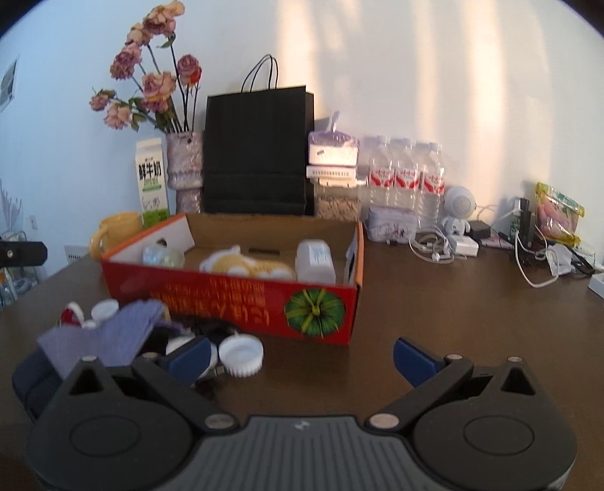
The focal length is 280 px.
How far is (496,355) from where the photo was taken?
257mm

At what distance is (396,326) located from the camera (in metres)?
0.32

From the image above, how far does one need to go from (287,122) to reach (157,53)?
56.8cm

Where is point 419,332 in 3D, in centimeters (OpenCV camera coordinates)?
(13.5, 7.0, 30.3)

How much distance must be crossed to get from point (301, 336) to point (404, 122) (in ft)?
1.91

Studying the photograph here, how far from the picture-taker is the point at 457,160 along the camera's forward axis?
0.59 meters

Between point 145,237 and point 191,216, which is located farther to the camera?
point 191,216

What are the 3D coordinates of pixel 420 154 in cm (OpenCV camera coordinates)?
(28.0, -28.3, 59.0)

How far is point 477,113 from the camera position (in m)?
0.52

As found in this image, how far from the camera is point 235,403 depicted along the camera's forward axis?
0.21 m

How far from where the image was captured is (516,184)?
0.57 m

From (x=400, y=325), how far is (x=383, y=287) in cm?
9.4

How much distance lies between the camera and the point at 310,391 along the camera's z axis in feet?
0.75

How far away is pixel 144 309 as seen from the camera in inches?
10.37

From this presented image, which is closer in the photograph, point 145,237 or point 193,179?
point 145,237

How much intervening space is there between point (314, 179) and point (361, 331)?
1.227 ft

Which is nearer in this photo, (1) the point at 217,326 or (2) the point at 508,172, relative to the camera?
(1) the point at 217,326
